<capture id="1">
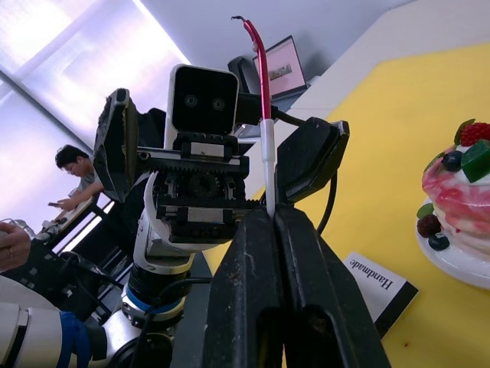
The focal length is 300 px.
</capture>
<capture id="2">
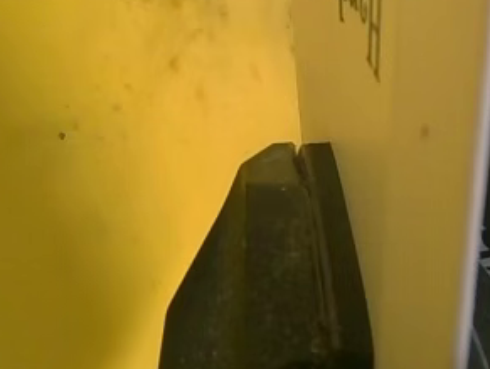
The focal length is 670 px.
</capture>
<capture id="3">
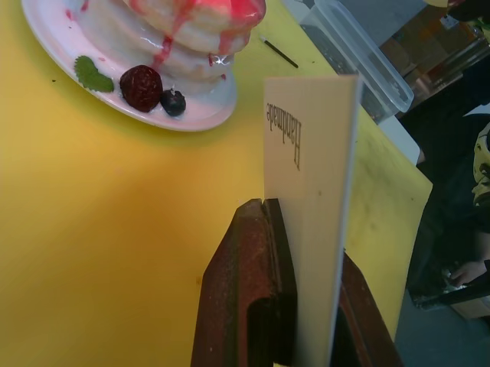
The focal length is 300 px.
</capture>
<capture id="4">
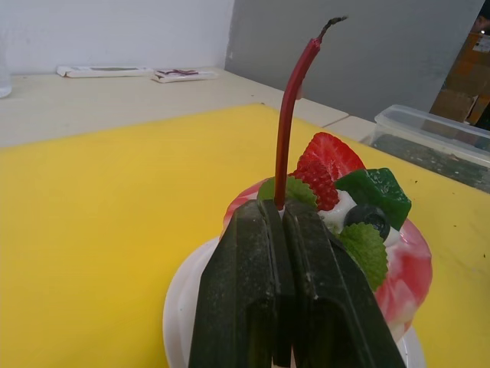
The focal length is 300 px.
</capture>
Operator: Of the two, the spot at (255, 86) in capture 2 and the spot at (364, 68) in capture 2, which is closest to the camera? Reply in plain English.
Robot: Between the spot at (255, 86) in capture 2 and the spot at (364, 68) in capture 2, the lens is nearest to the spot at (364, 68) in capture 2.
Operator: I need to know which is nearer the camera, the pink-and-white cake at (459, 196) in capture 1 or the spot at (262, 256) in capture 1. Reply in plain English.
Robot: Between the spot at (262, 256) in capture 1 and the pink-and-white cake at (459, 196) in capture 1, the nearer to the camera turns out to be the spot at (262, 256) in capture 1.
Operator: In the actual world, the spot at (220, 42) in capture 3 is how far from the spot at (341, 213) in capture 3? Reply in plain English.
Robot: The Euclidean distance from the spot at (220, 42) in capture 3 to the spot at (341, 213) in capture 3 measures 122 millimetres.
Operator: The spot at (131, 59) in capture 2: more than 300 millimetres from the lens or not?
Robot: No.
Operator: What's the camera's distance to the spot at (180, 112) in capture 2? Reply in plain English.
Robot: The spot at (180, 112) in capture 2 has a depth from the camera of 177 millimetres.
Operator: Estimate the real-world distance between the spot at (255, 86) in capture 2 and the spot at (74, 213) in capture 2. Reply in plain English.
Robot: The segment joining the spot at (255, 86) in capture 2 and the spot at (74, 213) in capture 2 has a length of 103 millimetres.
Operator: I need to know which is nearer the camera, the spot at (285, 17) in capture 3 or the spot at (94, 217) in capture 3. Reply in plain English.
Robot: Of the spot at (285, 17) in capture 3 and the spot at (94, 217) in capture 3, the one in front from the camera's view is the spot at (94, 217) in capture 3.
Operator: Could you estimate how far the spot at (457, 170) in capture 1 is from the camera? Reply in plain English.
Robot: The spot at (457, 170) in capture 1 has a depth from the camera of 202 millimetres.
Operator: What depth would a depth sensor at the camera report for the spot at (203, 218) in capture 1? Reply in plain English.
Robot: The depth of the spot at (203, 218) in capture 1 is 158 millimetres.
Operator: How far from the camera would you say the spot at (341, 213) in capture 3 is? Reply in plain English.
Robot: The spot at (341, 213) in capture 3 sits 49 millimetres from the camera.
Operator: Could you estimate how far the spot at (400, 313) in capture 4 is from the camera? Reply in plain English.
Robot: The spot at (400, 313) in capture 4 is at a depth of 97 millimetres.
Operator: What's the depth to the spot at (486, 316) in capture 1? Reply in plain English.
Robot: The z-distance from the camera to the spot at (486, 316) in capture 1 is 197 millimetres.
